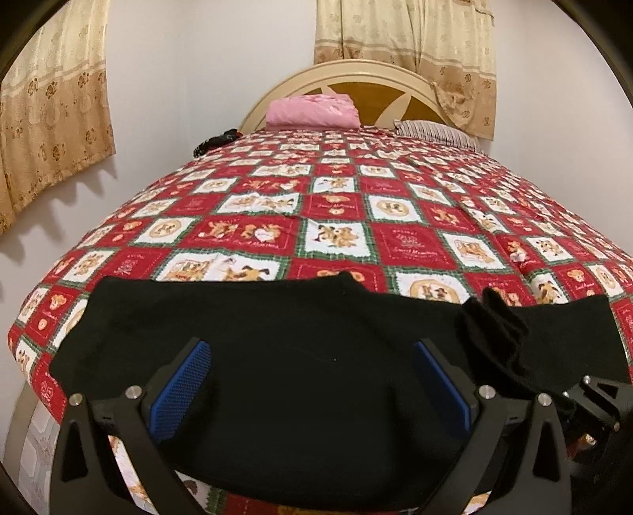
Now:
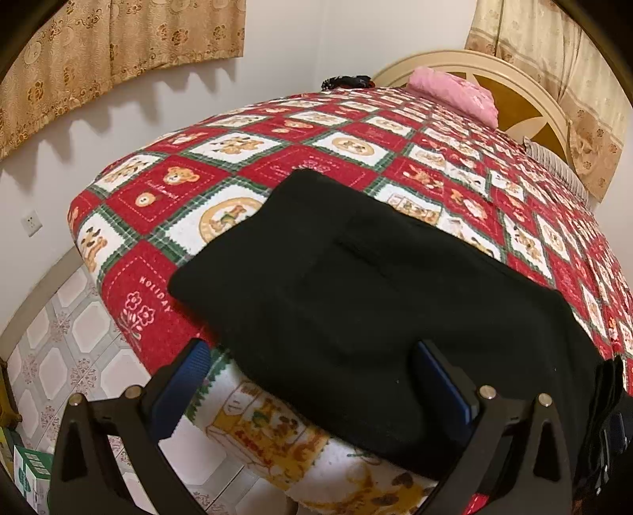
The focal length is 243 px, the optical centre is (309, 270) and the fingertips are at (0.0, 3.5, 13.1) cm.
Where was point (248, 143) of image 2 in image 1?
[94, 260]
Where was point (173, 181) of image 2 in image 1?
[54, 307]
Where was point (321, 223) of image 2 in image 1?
[104, 314]
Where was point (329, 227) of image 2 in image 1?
[107, 315]
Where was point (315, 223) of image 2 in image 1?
[101, 315]
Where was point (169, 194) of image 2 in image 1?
[52, 317]
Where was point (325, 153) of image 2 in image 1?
[139, 247]
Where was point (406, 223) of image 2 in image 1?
[157, 290]
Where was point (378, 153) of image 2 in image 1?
[184, 225]
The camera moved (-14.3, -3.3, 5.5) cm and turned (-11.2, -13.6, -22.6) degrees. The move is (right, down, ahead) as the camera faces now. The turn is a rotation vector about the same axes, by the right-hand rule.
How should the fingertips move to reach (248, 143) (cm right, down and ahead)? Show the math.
Same point in image 1: (94, 260)
Lens distortion: too large to triangulate
Depth by eye ≈ 24.2 cm
Right of the camera ≈ -6.9 cm
Down from the camera ≈ -14.4 cm
Offset = (right, down, depth) − fingertips = (-6.9, -14.4, 24.2) − (0.0, 3.5, 13.1) = (-6.9, -17.9, 11.1) cm
Between the fingers? no
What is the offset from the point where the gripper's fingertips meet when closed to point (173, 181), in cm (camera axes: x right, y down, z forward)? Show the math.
Same point in image 1: (54, 307)
Lens distortion: too large to triangulate
Depth by eye ≈ 18.7 cm
Right of the camera ≈ -12.5 cm
Down from the camera ≈ -8.1 cm
Offset = (right, down, depth) − fingertips = (-12.5, -8.1, 18.7) − (0.0, 3.5, 13.1) = (-12.5, -11.6, 5.6) cm
Between the fingers? no
